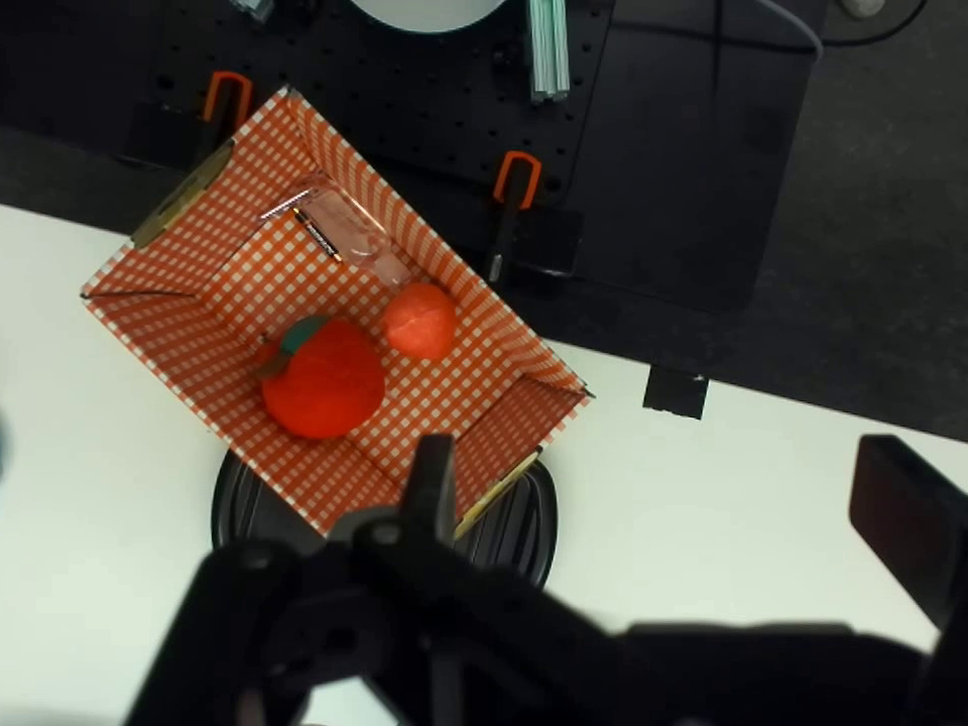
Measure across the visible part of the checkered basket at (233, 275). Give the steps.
True span ~ 18.1 cm
Edge pixels: (232, 448), (441, 239)
Span in pixels = sqrt((441 - 232)**2 + (448 - 239)**2) = 296 px
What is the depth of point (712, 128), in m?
0.55
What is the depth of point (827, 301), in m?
1.41
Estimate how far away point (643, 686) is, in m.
0.08
